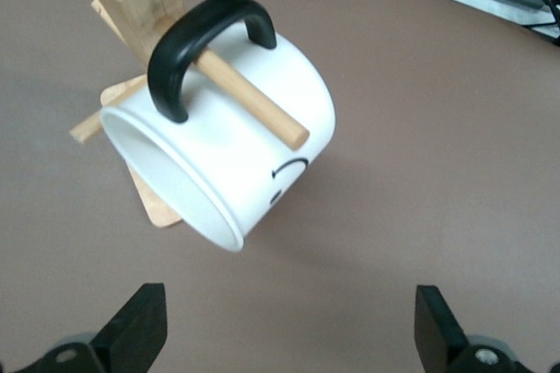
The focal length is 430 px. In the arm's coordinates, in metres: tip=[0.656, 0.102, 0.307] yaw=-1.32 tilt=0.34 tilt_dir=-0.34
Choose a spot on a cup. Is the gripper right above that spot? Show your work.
Cup: pixel (220, 170)
Where the gripper would land: (255, 257)
Error right in the picture ≈ -0.028 m
Error up in the picture ≈ 0.056 m
Picture right, in the arm's axes = (cos(yaw), sin(yaw)) = (cos(-1.32), sin(-1.32)) = (0.248, -0.969)
Picture up, in the arm's axes = (-sin(yaw), cos(yaw)) = (0.969, 0.248)
Move = error right · picture right + error up · picture up = -0.028 · (0.248, -0.969) + 0.056 · (0.969, 0.248) = (0.047, 0.041) m
Target = tip + move = (0.656, 0.102) + (0.047, 0.041) = (0.703, 0.143) m
Length of the move = √(0.047² + 0.041²) = 0.062 m
Lined up (within 0.02 m)? 0.062 ≥ 0.02, so no
